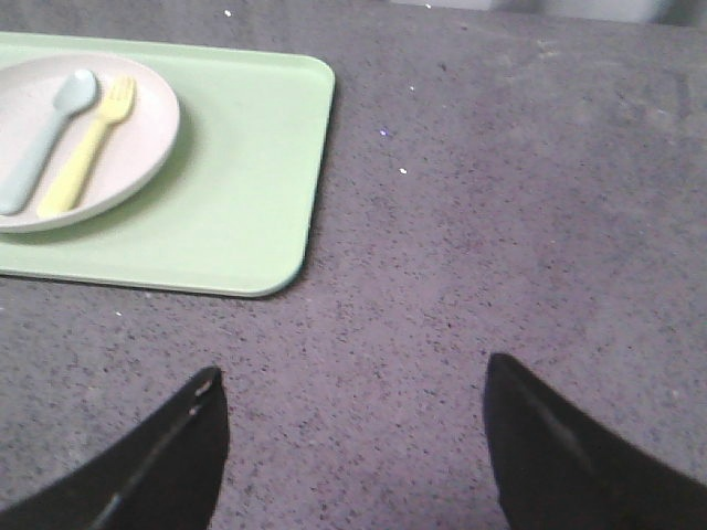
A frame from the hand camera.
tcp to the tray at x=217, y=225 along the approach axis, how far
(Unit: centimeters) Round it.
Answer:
29 cm.
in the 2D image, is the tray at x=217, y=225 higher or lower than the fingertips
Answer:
Higher.
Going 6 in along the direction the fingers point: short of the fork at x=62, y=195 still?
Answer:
Yep.
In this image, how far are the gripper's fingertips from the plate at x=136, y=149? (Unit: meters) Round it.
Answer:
0.40 m.
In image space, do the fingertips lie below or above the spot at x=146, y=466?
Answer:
Above.
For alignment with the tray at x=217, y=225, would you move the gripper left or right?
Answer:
Left.
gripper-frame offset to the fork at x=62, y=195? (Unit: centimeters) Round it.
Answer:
Left 22 cm / down 3 cm / forward 30 cm.
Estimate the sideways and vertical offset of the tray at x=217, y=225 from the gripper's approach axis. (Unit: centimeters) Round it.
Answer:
Left 10 cm / down 5 cm.
